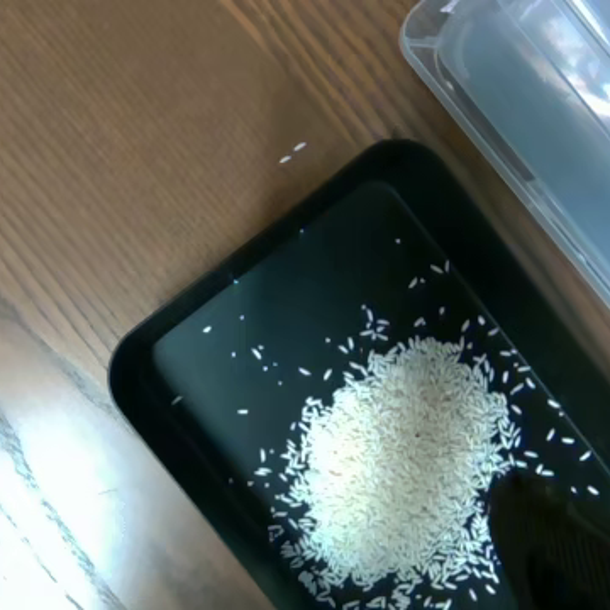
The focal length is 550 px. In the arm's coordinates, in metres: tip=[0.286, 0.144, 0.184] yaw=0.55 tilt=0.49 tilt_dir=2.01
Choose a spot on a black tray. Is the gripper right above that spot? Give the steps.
Black tray: pixel (392, 221)
Going straight down, the gripper lands at: (199, 383)
Gap right in the image ≈ 0.100 m
Gap up in the image ≈ 0.085 m
Image right, in the arm's axes = (cos(yaw), sin(yaw)) = (cos(0.55), sin(0.55)) = (0.853, 0.523)
Image up, in the arm's axes = (-sin(yaw), cos(yaw)) = (-0.523, 0.853)
Move = gap right × image right + gap up × image up = 0.100 × (0.853, 0.523) + 0.085 × (-0.523, 0.853) = (0.041, 0.125) m
New position = tip + move = (0.286, 0.144) + (0.041, 0.125) = (0.327, 0.269) m
Distance to move = √(0.041² + 0.125²) = 0.132 m
Lined up (within 0.02 m)? 0.132 ≥ 0.02, so no
